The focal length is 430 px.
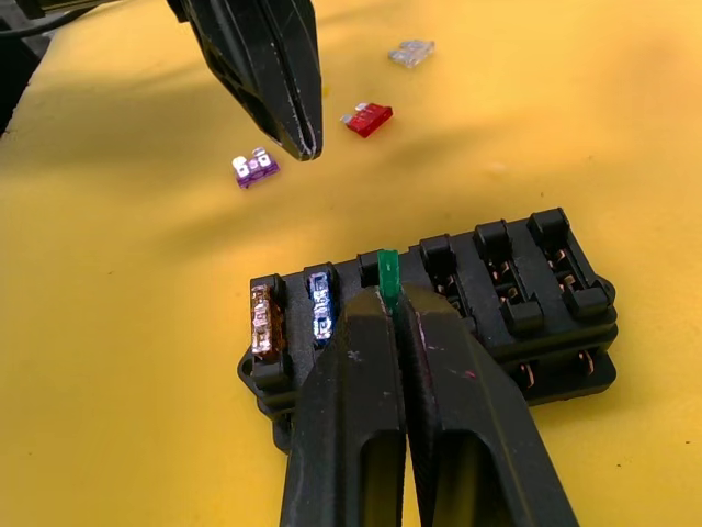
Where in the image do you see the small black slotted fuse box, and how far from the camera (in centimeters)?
(478,288), 11.6 centimeters

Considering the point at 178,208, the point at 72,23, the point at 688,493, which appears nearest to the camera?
the point at 688,493

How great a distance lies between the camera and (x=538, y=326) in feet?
0.342

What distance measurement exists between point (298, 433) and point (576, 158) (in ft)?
0.498

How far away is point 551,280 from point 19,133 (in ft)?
1.009

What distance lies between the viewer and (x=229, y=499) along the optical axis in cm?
12.0

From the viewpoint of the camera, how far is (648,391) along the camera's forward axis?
0.376ft

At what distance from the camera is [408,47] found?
0.228 metres

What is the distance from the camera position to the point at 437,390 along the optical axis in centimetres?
6.3

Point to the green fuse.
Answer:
(386,276)

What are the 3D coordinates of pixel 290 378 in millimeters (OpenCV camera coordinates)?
(-15, 29, 107)

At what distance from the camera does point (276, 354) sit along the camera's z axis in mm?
108

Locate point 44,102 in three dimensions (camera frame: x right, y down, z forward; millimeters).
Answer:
(-198, -103, 275)

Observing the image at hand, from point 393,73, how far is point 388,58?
0.014 metres

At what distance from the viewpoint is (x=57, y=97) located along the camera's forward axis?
276 mm

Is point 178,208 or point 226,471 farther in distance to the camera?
point 178,208

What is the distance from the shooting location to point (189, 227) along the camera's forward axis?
185mm

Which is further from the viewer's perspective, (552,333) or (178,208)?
(178,208)

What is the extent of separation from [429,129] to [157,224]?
0.421 ft
